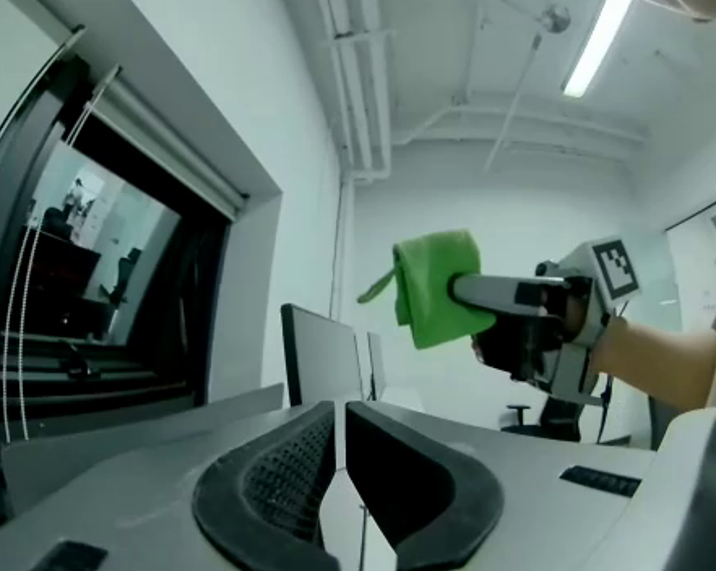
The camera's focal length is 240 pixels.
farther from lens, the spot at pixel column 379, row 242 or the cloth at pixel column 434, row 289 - the spot at pixel column 379, row 242
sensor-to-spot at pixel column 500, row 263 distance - 2256 mm
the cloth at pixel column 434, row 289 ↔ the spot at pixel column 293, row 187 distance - 1086 mm
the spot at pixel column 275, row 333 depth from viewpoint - 950 mm
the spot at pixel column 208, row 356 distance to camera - 860 mm
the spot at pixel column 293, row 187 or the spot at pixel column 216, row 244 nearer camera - the spot at pixel column 216, row 244
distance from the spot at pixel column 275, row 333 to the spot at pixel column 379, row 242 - 1677 mm
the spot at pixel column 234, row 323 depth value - 894 mm
